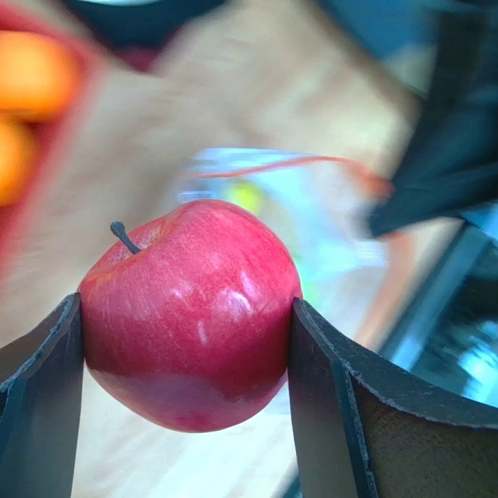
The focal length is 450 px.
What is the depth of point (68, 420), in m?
0.112
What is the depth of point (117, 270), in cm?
13.1
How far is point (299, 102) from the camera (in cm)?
54.4
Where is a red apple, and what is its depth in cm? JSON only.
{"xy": [191, 311], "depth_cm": 12.0}
